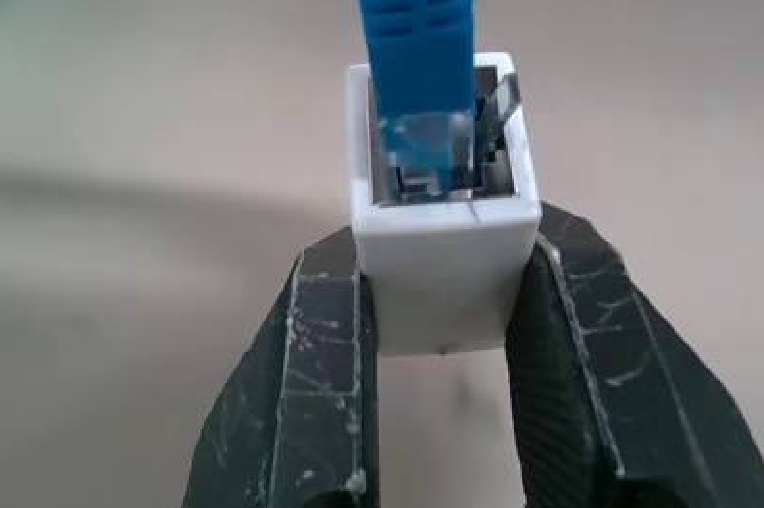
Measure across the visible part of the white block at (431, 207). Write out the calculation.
True size ~ 1.9 cm
Opposite edges: (351, 210), (539, 204)
Apparent size = sqrt((539 - 351)**2 + (210 - 204)**2) = 188 px
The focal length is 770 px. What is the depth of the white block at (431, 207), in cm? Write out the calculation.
Depth = focal length * true size / apparent size = 770 * 1.9 / 188 = 7.8 cm
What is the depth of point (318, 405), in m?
0.06
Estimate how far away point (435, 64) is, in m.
0.07
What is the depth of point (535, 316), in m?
0.08
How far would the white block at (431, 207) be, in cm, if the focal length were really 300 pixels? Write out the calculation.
Depth = focal length * true size / apparent size = 300 * 1.9 / 188 = 3.0 cm
